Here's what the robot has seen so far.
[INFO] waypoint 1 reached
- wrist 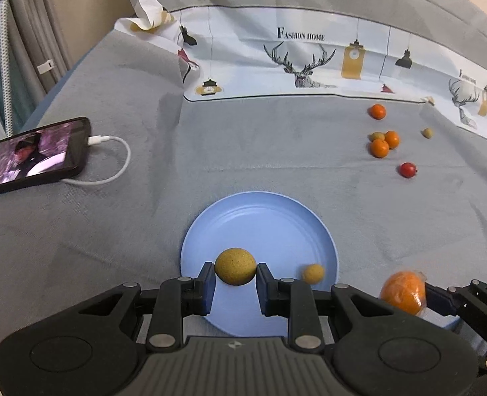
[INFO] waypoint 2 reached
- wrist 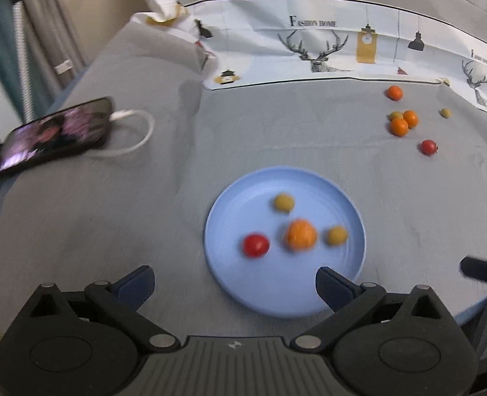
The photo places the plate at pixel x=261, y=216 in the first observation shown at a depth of 34.8 cm.
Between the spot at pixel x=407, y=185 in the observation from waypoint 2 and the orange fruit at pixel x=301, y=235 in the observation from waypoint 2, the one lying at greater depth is the spot at pixel x=407, y=185 in the observation from waypoint 2.
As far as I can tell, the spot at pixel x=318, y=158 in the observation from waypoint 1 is 43.4 cm from the camera.
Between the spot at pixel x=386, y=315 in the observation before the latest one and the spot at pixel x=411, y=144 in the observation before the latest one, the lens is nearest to the spot at pixel x=386, y=315 in the observation before the latest one.
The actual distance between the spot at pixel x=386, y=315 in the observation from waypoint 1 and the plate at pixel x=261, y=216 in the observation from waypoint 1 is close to 28.4 cm.
